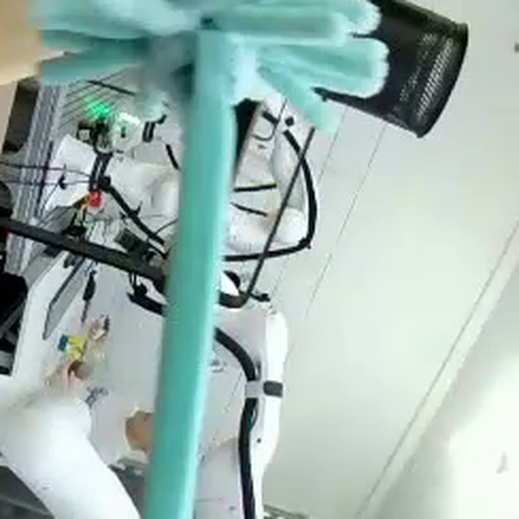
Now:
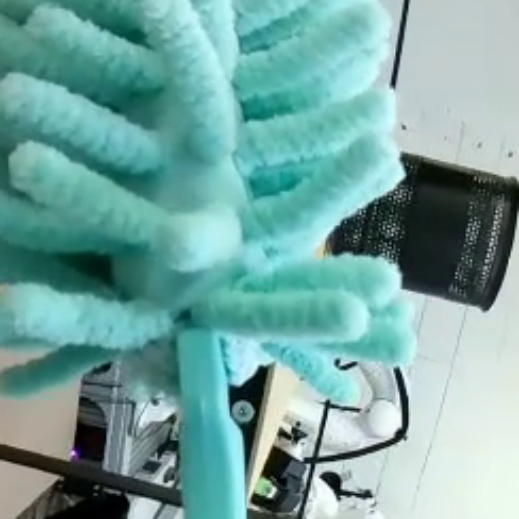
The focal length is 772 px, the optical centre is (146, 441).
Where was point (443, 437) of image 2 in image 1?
[343, 251]
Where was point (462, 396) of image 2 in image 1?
[367, 214]
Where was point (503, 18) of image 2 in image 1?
out of view
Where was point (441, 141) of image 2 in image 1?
out of view
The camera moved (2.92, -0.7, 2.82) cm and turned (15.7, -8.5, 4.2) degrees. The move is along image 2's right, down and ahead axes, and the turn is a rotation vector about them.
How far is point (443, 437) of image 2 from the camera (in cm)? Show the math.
Same point in image 1: (343, 251)
Lens distortion: too large to triangulate
Depth by eye ~ 355.3 cm
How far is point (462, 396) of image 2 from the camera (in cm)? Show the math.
Same point in image 1: (367, 214)
Lens distortion: too large to triangulate
Depth by eye ~ 344.7 cm
